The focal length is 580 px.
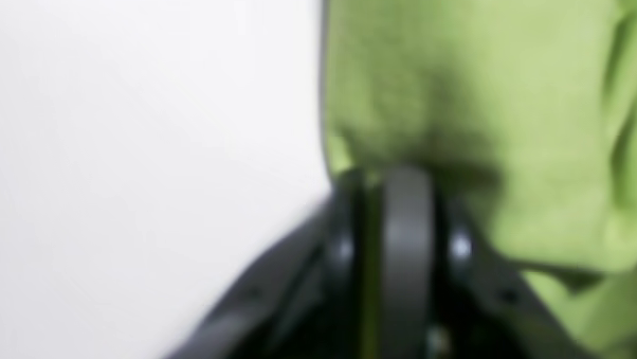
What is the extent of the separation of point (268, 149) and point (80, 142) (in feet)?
0.09

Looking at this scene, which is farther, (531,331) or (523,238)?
(523,238)

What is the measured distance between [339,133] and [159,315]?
0.04 m

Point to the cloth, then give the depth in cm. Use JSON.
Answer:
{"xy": [490, 25], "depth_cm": 9.3}

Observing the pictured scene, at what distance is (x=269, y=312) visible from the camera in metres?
0.08

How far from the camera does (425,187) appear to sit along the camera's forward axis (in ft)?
0.32

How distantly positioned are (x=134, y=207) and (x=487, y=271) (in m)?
0.06

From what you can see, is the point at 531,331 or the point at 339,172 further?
the point at 339,172

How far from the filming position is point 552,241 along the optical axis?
3.95 inches

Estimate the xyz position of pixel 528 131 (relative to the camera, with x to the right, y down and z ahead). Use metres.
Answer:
(0.035, -0.008, 0.095)

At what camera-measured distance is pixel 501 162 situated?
9.6cm

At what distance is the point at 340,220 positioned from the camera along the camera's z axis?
0.10m

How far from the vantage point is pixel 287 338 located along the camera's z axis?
83mm

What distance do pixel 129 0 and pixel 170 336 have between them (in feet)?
0.17

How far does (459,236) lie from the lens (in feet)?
0.30

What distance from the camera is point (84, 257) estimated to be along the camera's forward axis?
92 mm

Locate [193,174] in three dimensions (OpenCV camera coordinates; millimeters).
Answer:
(-20, 0, 98)
